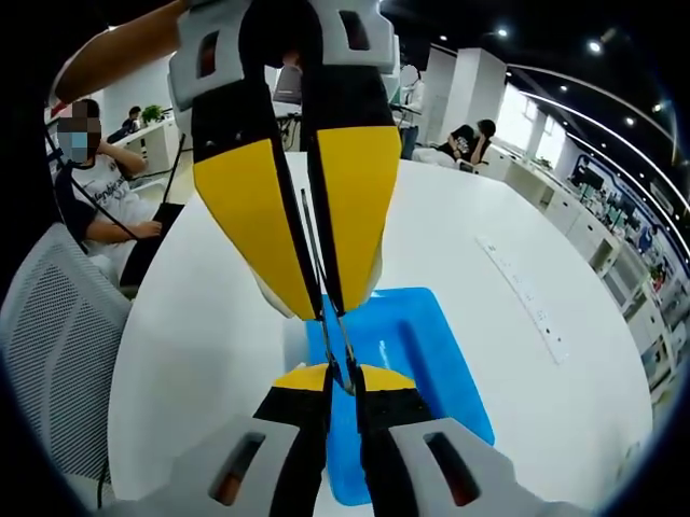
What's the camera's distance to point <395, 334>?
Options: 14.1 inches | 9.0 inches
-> 9.0 inches
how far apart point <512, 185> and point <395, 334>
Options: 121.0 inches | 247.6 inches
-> 121.0 inches
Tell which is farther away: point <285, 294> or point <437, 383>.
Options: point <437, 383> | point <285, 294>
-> point <437, 383>
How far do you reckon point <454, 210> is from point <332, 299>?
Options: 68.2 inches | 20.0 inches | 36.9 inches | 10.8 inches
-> 20.0 inches
